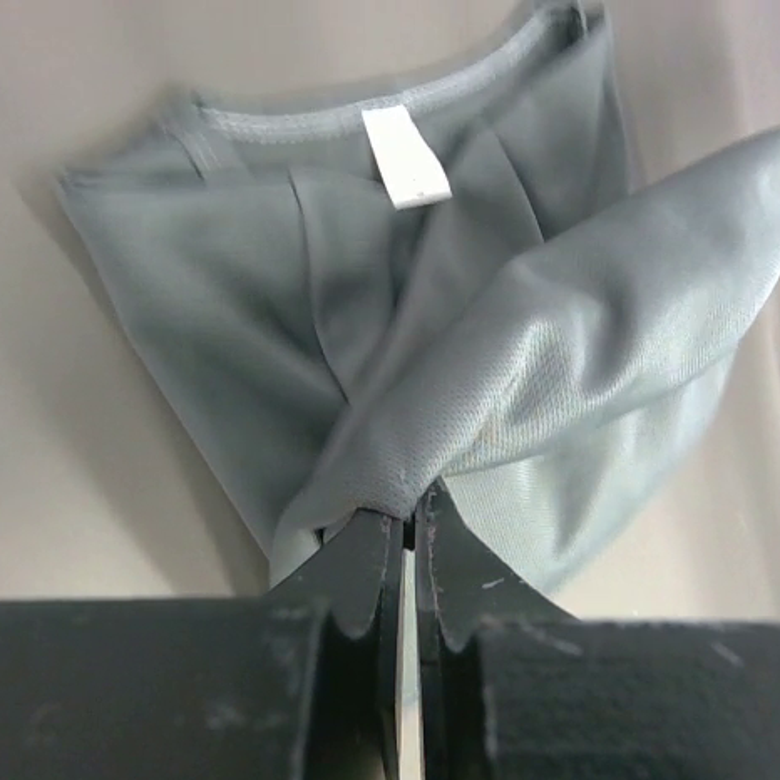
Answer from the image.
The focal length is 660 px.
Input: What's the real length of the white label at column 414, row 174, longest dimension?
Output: 3.5 centimetres
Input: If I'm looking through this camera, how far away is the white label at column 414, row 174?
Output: 23.0 centimetres
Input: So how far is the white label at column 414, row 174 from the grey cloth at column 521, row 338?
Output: 11.2 centimetres
